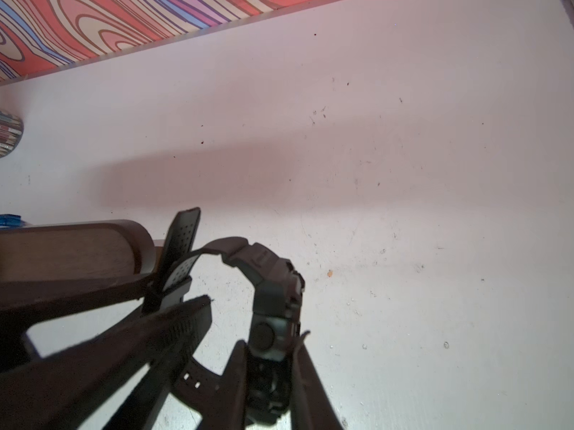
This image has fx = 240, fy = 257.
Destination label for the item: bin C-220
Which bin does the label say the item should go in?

The item should go in bin C-220.

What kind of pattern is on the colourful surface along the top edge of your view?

Swirling, wavy wood-grain-like lines

depth of the point near (274, 297)
In centimeters, please. Answer in a sentence.

It's roughly 9.7 cm from the lens.

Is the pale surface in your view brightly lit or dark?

Bright

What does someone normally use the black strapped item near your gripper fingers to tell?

Time

